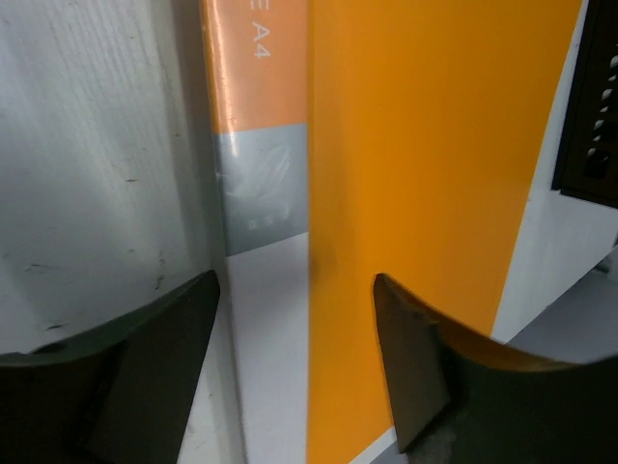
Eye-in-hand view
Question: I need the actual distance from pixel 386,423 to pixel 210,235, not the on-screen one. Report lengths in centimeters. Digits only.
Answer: 21

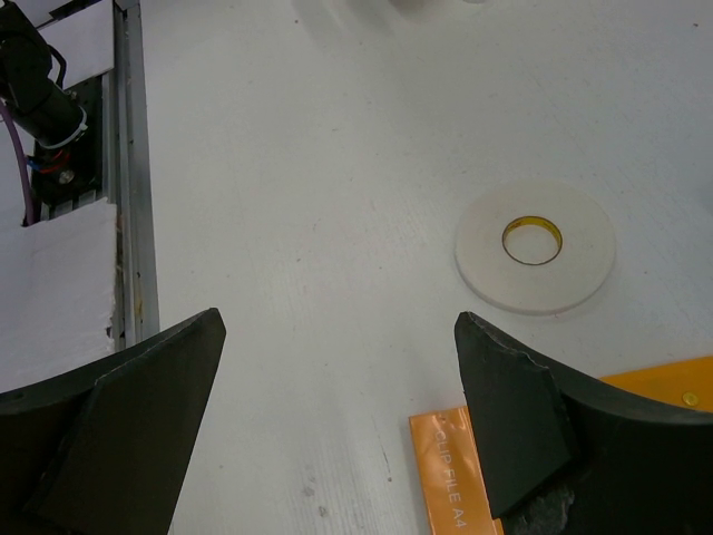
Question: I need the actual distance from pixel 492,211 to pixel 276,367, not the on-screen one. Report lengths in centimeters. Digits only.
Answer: 20

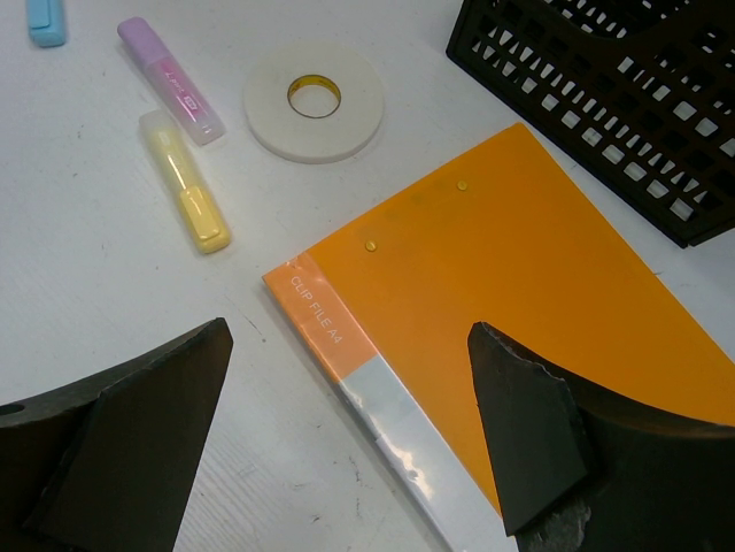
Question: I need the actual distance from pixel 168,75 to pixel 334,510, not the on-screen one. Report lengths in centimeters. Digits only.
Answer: 33

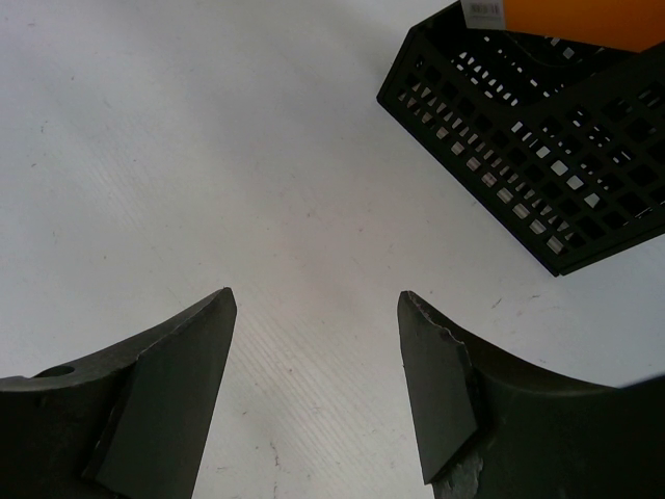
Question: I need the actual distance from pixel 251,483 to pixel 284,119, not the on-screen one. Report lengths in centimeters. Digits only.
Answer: 30

